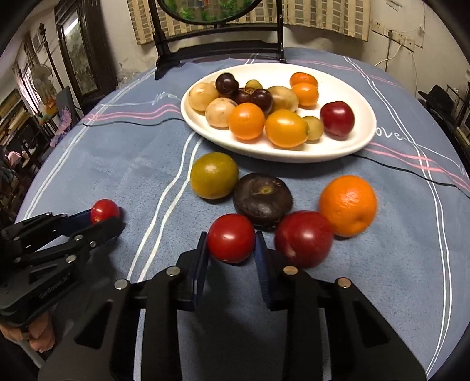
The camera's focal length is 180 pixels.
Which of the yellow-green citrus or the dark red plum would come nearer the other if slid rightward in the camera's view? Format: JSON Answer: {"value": "the yellow-green citrus"}
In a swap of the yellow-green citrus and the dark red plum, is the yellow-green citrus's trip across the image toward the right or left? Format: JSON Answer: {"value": "right"}
